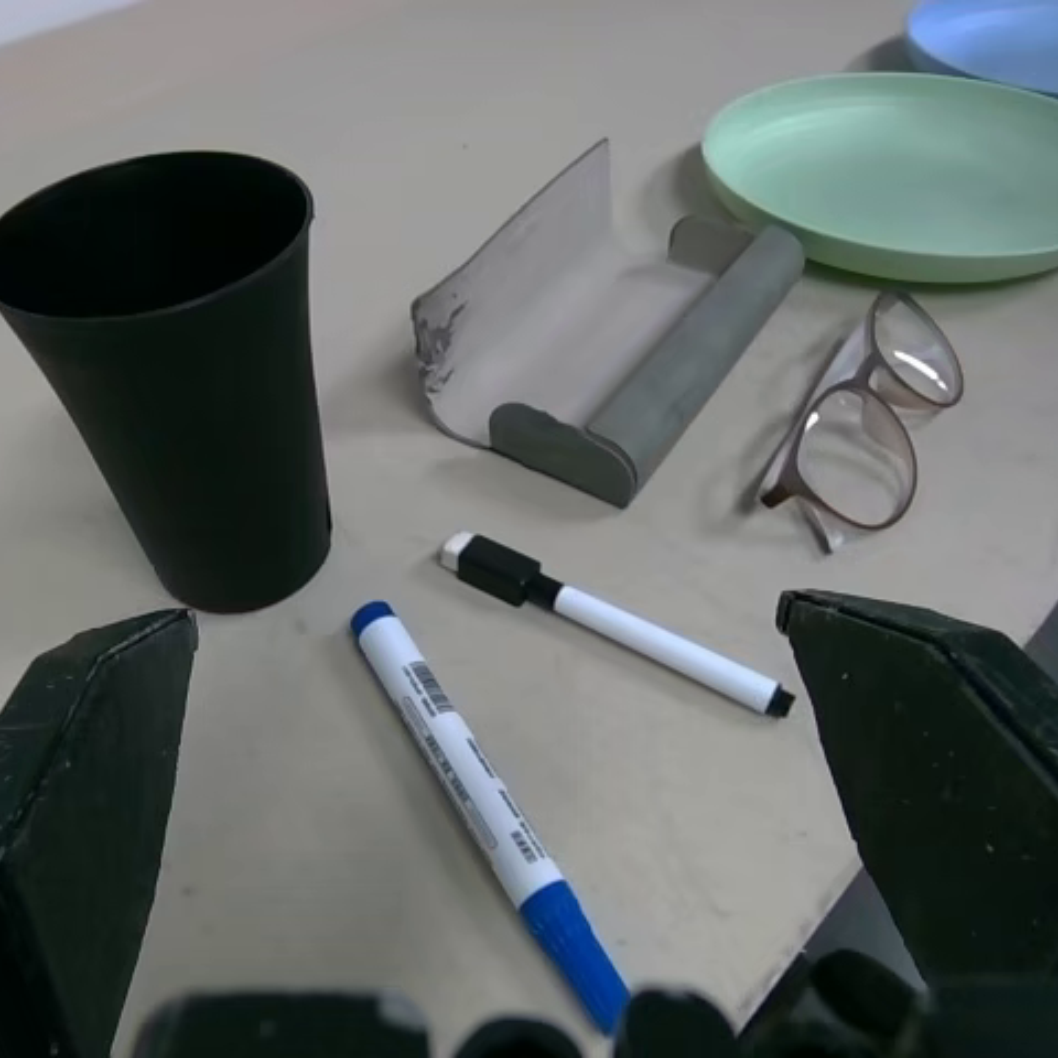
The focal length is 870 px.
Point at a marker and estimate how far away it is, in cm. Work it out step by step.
Pixel: (545, 902)
Opposite edges: (470, 831), (514, 802)
Apparent size = √((514 - 470)² + (831 - 802)²) = 53 px
Physical size ≈ 1.2 cm
Depth = focal length · physical size / apparent size = 870 · 1.2 / 53 = 19.7 cm
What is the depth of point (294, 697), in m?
0.231
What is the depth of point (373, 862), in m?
0.201
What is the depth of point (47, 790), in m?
0.065
